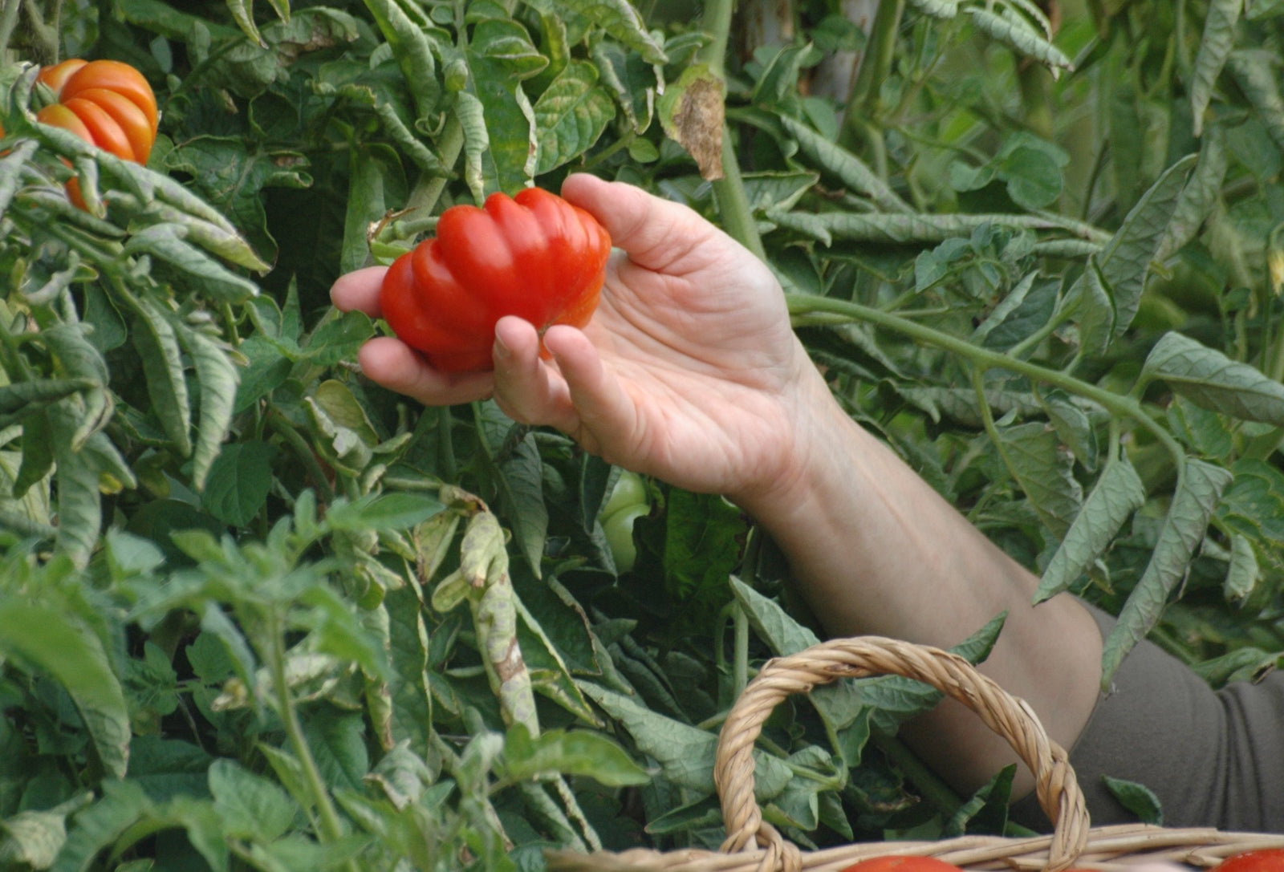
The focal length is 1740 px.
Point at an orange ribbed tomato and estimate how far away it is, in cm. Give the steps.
Pixel: (102, 108)
Edges: (45, 67), (151, 148)
Size in pixels = sqrt((151 - 45)**2 + (148 - 67)**2) = 133 px
Real size ~ 4.5 cm
Depth = focal length * real size / size in pixels = 1740 * 4.5 / 133 = 58.9 cm
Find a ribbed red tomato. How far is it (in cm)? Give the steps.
Pixel: (494, 275)
Edges: (389, 322), (603, 229)
Size in pixels = sqrt((603 - 389)**2 + (322 - 229)**2) = 233 px
Real size ~ 8.2 cm
Depth = focal length * real size / size in pixels = 1740 * 8.2 / 233 = 61.2 cm
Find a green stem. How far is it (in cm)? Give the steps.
Pixel: (988, 360)
Edges: (791, 294), (1184, 452)
Size in pixels = sqrt((1184 - 791)**2 + (452 - 294)**2) = 424 px
Real size ~ 16.9 cm
Depth = focal length * real size / size in pixels = 1740 * 16.9 / 424 = 69.4 cm
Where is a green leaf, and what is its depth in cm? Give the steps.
Pixel: (900, 225)
Edges: (772, 222), (1065, 225)
Size in pixels = sqrt((1065 - 772)**2 + (225 - 222)**2) = 293 px
Real size ~ 12.7 cm
Depth = focal length * real size / size in pixels = 1740 * 12.7 / 293 = 75.4 cm
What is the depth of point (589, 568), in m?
0.698
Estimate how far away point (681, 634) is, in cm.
71.9
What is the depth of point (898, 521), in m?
0.749
